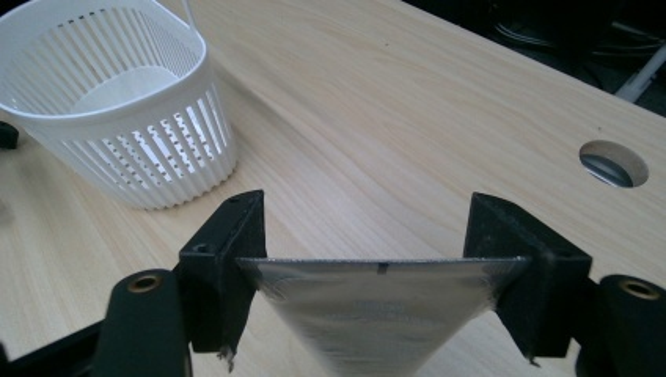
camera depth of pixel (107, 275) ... 0.230 meters
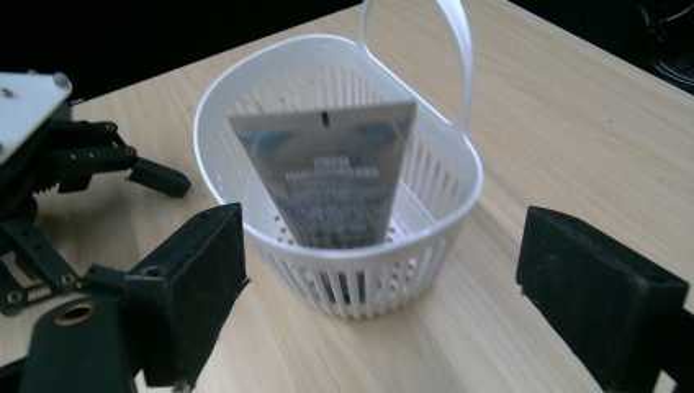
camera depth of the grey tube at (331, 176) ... 0.137 meters
